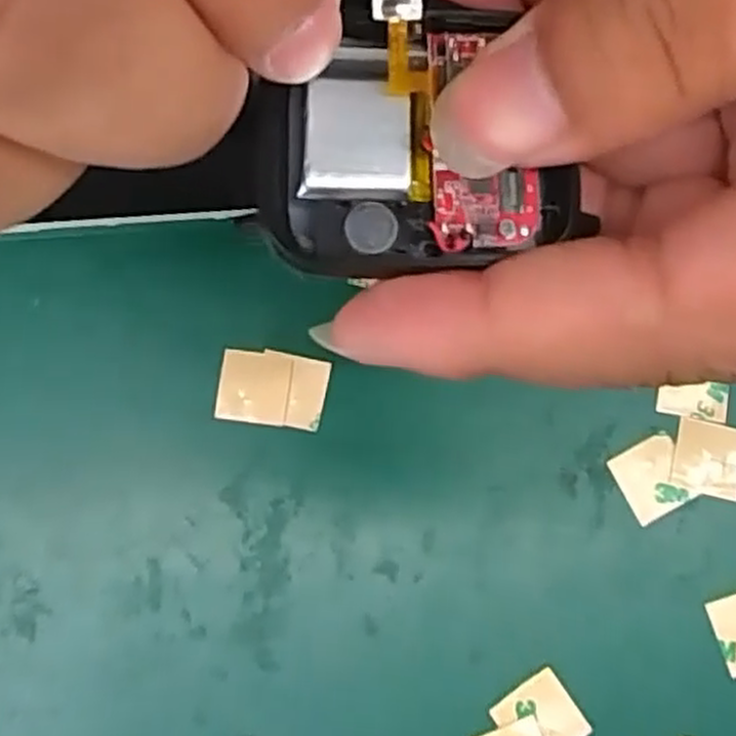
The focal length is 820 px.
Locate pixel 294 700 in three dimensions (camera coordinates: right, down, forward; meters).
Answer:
(-0.015, 0.067, 0.176)

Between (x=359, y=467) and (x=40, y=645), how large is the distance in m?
0.07

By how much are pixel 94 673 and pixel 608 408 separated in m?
0.12

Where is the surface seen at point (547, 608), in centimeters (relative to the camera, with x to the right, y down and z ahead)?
(3.8, 5.0, 17.6)

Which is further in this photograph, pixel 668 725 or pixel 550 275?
pixel 668 725

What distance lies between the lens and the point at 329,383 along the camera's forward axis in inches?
7.16

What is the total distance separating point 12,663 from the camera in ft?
0.59

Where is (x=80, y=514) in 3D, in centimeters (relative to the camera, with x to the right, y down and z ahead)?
(-6.1, 3.1, 18.3)

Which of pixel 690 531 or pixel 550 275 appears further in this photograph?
pixel 690 531

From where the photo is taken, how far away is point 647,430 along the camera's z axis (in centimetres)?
17.8

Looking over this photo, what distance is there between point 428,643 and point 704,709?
0.189 feet

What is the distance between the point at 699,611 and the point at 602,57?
127 mm

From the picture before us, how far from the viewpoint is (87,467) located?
0.18 meters

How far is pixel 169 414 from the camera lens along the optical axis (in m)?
0.18

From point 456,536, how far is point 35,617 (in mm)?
89

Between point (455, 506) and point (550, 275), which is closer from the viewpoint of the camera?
point (550, 275)

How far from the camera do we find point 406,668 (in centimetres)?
17.6

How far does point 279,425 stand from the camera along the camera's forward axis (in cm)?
18.2

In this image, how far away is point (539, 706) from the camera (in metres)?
0.17

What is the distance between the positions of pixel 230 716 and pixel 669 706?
0.09m

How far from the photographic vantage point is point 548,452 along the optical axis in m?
0.18
